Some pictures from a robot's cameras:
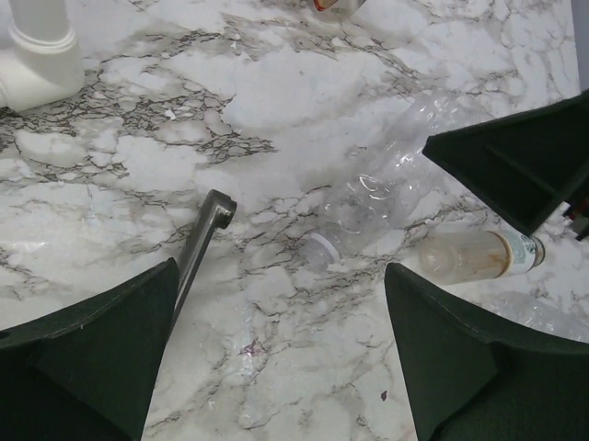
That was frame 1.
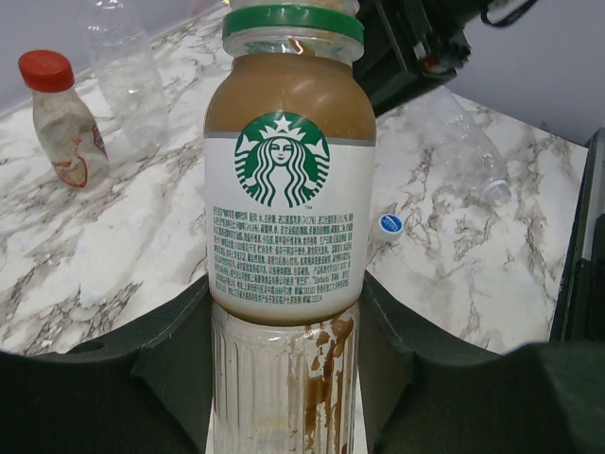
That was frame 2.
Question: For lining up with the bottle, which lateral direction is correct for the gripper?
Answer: left

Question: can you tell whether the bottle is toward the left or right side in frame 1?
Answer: right

